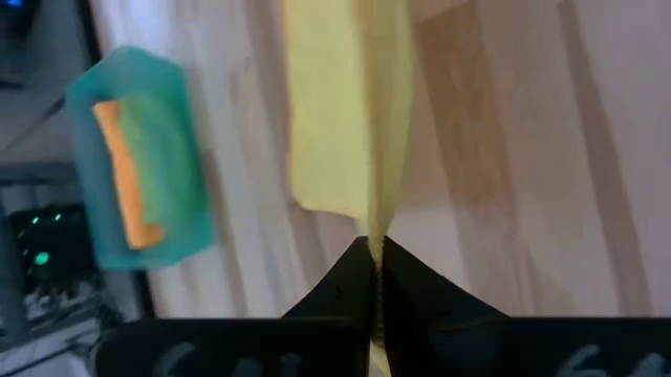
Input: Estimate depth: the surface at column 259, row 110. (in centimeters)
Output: 35.6 centimeters
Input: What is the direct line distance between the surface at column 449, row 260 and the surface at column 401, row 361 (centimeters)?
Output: 20.4 centimeters
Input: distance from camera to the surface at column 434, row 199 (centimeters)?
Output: 26.6 centimeters
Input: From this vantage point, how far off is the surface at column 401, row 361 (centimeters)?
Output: 7.5 centimeters
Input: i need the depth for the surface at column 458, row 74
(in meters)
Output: 0.245 meters
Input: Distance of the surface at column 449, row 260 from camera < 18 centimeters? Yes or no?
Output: no
